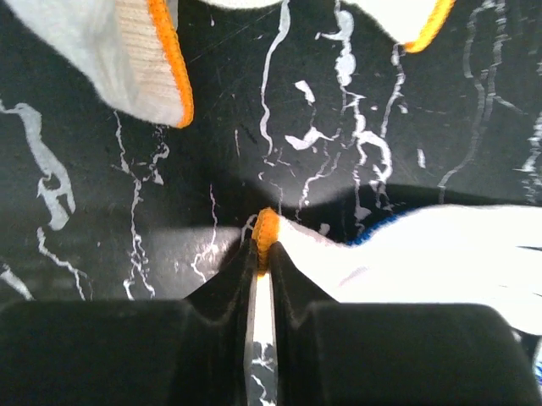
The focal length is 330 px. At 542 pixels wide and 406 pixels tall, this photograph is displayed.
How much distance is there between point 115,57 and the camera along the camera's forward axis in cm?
8.1

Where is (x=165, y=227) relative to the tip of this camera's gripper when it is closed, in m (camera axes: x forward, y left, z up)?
(0.003, 0.045, 0.009)

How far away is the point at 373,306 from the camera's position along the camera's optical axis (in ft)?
0.111

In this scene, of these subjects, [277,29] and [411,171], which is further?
[411,171]

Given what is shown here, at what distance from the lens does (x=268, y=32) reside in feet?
0.425

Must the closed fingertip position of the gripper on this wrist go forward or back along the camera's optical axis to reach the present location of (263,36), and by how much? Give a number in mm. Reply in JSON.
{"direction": "back", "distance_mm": 20}

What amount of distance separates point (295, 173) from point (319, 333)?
124mm

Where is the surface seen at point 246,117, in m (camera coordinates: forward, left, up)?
(0.140, 0.007, 0.038)

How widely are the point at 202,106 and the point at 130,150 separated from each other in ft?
0.114

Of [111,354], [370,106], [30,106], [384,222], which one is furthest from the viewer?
[384,222]

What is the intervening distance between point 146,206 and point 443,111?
0.145 m

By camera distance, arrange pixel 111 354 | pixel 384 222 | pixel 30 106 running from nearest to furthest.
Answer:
pixel 111 354, pixel 30 106, pixel 384 222

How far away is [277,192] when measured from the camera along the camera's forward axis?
0.512 feet

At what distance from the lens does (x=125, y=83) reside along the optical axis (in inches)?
3.61

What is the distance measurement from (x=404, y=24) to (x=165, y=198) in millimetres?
120

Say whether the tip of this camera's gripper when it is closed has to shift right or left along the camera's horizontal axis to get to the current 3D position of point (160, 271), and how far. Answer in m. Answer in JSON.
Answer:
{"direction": "left", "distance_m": 0.050}

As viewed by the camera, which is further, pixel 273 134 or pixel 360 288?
pixel 360 288

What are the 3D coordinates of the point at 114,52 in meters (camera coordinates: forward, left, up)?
(0.079, 0.036, 0.037)

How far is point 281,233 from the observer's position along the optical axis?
0.504ft

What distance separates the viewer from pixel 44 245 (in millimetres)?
145

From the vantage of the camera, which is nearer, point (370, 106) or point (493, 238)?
point (370, 106)

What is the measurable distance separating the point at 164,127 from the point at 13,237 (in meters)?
0.081

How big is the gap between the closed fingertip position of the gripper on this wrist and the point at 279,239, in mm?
9

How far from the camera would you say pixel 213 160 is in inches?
5.70

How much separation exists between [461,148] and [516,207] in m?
0.053

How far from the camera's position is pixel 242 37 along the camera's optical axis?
12.8 centimetres

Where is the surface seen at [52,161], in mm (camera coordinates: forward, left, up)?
(133, 85, 18)
